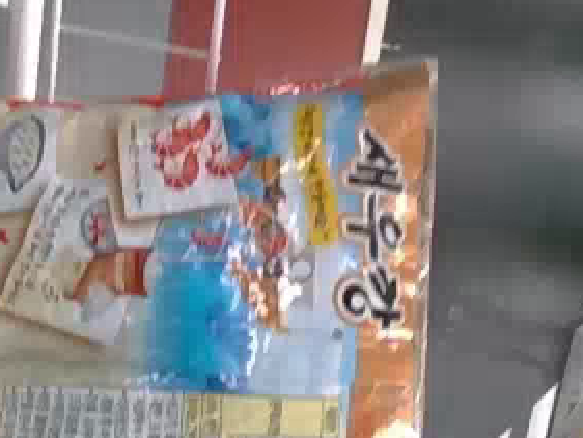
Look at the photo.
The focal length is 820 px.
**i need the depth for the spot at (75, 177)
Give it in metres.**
Roughly 0.240 m from the viewpoint.

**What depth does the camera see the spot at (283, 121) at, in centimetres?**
Somewhere near 24.9 cm.

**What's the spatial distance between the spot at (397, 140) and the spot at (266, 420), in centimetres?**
9.2 cm

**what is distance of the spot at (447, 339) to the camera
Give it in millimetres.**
Depth: 3775 mm.

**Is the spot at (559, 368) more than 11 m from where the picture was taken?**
no

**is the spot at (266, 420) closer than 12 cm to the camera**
no

